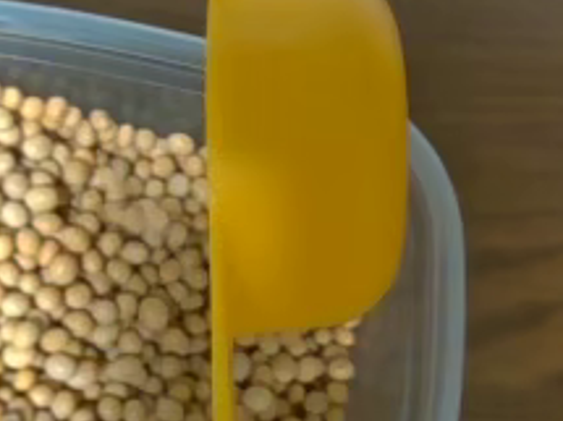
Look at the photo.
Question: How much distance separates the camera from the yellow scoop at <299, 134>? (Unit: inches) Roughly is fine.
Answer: Around 5 inches.

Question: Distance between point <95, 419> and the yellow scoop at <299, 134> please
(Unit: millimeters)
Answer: I'd say 115 millimeters.

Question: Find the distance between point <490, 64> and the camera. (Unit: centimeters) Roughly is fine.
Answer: 32 centimeters.

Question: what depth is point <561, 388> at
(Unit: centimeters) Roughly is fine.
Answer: About 29 centimeters.

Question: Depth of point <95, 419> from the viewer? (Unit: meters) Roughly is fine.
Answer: Maybe 0.20 meters.

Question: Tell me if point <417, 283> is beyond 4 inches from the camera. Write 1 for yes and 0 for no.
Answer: 1

